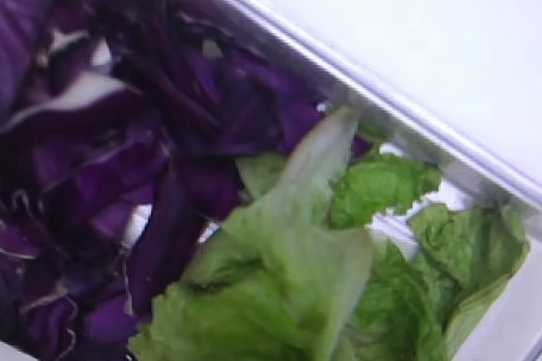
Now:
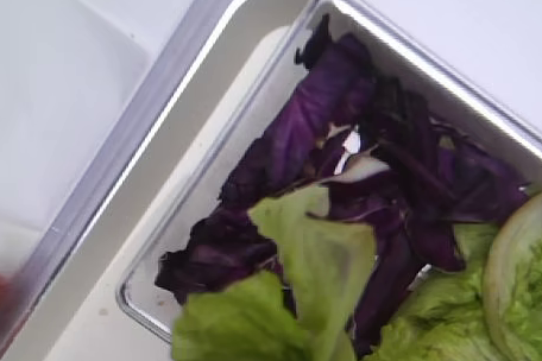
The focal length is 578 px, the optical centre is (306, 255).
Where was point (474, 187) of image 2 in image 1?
[243, 107]
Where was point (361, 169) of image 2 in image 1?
[85, 91]
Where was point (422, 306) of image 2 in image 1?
[207, 268]
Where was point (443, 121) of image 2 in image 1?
[200, 18]
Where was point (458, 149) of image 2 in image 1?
[226, 56]
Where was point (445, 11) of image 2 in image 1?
out of view
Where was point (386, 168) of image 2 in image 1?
[120, 88]
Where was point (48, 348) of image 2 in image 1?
out of view
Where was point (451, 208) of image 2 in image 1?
[215, 138]
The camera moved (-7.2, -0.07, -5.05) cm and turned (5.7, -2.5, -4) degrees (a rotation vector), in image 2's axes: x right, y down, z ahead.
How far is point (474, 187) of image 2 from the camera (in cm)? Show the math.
Match in image 1: (243, 107)
Lens distortion: small
Corrected for the turn = (243, 107) rotated by (-5.7, 2.5, 4) degrees = (278, 164)
Parallax in x = 278 − 474 = -196 px
Pixels from centre = 278 − 306 = -28 px
Depth = (focal length × move right − pixels from centre × move ahead) ÷ parallax = (578 × (-7.2) − (-28) × (-5.05)) ÷ (-196) = (-4161.6 − 141.4) ÷ (-196) = -4303 ÷ (-196) = 22.0 cm
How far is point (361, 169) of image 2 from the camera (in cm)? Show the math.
Match in image 1: (85, 91)
Lens distortion: small
Corrected for the turn = (85, 91) rotated by (-5.7, 2.5, 4) degrees = (128, 140)
Parallax in x = 128 − 361 = -233 px
Pixels from centre = 128 − 306 = -178 px
Depth = (focal length × move right − pixels from centre × move ahead) ÷ parallax = (578 × (-7.2) − (-178) × (-5.05)) ÷ (-233) = (-4161.6 − 898.9) ÷ (-233) = -5060.5 ÷ (-233) = 21.7 cm
